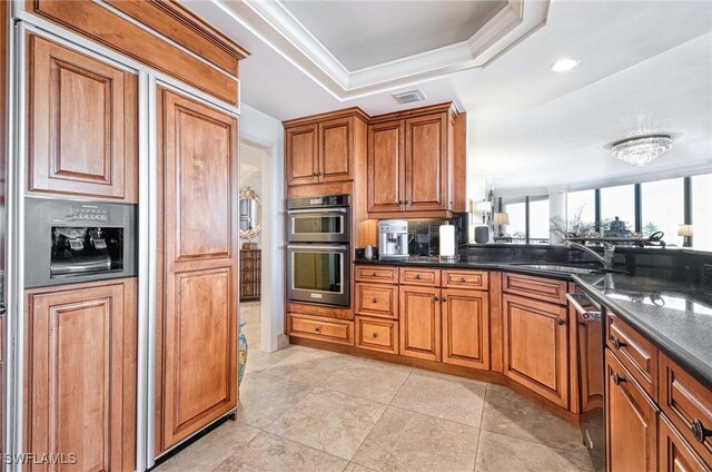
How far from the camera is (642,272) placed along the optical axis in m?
1.91

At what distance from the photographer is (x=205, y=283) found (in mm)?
1788

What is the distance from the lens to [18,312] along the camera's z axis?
1119mm

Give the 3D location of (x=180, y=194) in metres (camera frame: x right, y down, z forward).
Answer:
(-0.93, -0.22, 1.65)

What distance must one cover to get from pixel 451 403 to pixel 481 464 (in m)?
0.60

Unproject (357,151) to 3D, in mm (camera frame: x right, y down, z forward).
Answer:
(17, -834, 3090)

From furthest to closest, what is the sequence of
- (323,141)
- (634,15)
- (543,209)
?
(543,209)
(323,141)
(634,15)

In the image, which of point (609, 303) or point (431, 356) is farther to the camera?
point (431, 356)

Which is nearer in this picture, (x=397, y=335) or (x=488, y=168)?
(x=397, y=335)

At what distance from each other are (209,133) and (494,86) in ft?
7.24

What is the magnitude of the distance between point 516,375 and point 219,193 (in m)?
2.44

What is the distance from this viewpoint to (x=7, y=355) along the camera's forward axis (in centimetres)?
110

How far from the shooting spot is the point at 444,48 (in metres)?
2.32

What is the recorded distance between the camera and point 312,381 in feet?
8.30

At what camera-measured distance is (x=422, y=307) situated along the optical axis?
273cm

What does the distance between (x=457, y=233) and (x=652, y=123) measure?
355 centimetres

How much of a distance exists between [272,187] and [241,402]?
199 centimetres

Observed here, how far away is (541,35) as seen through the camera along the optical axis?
184cm

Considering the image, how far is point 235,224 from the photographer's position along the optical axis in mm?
1992

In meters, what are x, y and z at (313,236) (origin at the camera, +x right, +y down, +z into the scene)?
(-0.44, 0.01, 3.18)

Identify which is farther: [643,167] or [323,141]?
[643,167]

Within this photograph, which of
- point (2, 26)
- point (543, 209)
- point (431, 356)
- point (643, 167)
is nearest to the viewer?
point (2, 26)

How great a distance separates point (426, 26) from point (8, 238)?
8.10ft
